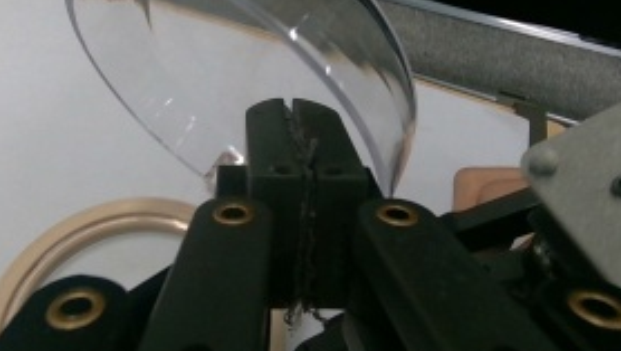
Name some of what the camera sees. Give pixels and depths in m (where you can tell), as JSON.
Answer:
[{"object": "jar", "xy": [72, 238], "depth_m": 0.135}, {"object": "clear lid", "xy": [228, 27]}]

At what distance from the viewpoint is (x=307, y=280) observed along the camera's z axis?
90mm

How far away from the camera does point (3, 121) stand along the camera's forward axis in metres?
0.259

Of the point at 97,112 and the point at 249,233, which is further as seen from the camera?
the point at 97,112

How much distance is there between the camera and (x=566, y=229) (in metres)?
0.113

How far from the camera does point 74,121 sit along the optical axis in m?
0.267

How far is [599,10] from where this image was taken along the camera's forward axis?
1.239 metres

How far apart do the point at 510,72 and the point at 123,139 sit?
1250 millimetres

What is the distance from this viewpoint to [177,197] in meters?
0.252

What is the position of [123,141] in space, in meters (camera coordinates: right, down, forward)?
(-0.106, -0.019, 0.265)

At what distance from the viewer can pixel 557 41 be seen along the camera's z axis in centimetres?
136.7

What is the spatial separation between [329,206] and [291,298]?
0.019 metres

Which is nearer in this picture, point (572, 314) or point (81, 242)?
point (572, 314)

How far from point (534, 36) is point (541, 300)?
1.526 m

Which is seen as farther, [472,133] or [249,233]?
[472,133]

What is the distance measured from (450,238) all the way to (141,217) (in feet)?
0.327

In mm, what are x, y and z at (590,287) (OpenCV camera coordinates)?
(36, 14, 68)

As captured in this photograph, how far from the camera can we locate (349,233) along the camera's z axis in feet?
0.289
